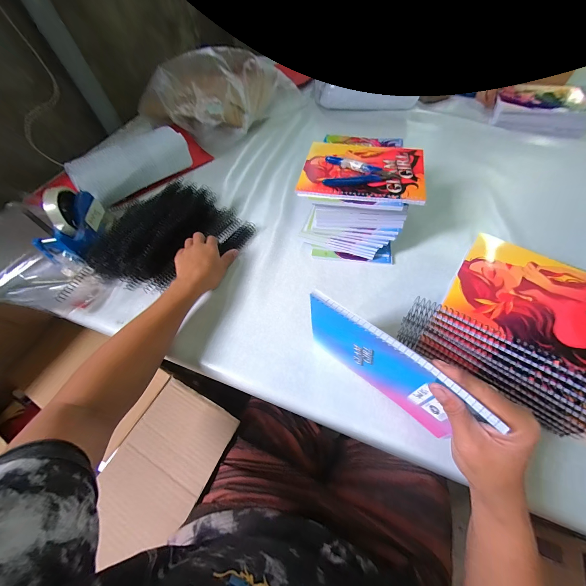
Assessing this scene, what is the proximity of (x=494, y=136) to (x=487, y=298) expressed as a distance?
648 millimetres

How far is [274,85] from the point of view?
73.4 cm

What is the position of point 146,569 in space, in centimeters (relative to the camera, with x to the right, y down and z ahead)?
(-12.2, 23.0, 21.3)

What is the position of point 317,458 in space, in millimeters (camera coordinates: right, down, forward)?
(44, 291, 451)

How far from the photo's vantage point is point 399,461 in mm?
431

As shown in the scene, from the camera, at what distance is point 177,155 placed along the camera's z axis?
2.023 ft

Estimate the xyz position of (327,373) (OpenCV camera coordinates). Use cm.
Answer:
(5.1, 11.6, 37.1)

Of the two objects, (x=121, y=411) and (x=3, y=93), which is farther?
(x=3, y=93)

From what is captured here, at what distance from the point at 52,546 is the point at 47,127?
0.957 m

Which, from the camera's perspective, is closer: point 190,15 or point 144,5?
point 144,5

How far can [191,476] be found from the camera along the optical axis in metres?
0.419

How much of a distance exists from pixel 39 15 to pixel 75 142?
0.900ft

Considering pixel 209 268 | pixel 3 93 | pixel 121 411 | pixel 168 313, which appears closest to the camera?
pixel 121 411

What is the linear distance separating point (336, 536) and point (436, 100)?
42.83 inches

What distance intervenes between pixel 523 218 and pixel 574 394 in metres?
0.387

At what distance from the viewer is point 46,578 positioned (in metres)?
0.159

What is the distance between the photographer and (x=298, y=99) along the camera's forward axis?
31.12 inches

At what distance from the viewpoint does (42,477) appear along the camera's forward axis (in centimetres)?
19.1

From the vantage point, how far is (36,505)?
176 mm

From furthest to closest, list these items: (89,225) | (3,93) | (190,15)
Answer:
(190,15) → (3,93) → (89,225)

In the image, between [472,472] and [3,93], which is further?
[3,93]

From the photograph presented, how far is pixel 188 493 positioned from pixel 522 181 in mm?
913

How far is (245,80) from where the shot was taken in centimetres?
72.8
